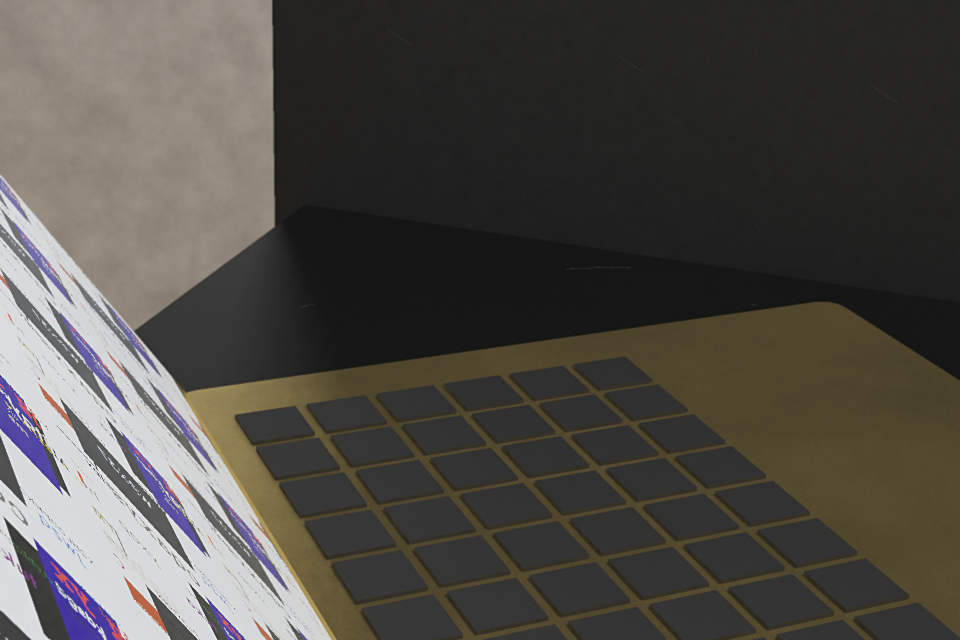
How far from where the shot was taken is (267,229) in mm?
2453

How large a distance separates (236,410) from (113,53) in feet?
6.574

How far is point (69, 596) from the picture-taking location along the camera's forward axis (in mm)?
150

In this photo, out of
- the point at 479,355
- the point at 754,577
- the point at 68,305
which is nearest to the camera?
the point at 68,305

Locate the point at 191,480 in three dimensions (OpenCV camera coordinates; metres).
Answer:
(-0.051, 0.028, 0.305)

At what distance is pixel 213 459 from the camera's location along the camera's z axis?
375 mm

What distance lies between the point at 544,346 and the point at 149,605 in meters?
0.306

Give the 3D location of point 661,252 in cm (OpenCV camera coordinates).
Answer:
(6.1, -2.3, 58.3)

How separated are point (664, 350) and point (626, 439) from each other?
60mm

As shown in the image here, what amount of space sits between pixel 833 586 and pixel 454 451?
0.331 feet

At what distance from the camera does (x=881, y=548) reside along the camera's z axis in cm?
38.5

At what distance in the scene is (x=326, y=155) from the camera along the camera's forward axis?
0.610 meters

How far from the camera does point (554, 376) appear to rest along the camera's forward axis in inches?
18.15

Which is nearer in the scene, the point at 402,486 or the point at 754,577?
the point at 754,577

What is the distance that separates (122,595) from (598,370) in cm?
30.2

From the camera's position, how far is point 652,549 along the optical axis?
1.251 feet

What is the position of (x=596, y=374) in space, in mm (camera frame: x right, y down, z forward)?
(31, 15, 463)

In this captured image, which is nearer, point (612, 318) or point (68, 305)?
point (68, 305)

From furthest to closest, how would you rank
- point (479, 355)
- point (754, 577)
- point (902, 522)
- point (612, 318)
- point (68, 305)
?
point (612, 318), point (479, 355), point (902, 522), point (754, 577), point (68, 305)

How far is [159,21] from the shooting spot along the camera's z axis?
233.6 centimetres

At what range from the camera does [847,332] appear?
1.636 ft

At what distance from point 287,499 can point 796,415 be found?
13.7 cm

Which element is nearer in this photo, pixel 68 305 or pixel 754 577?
pixel 68 305
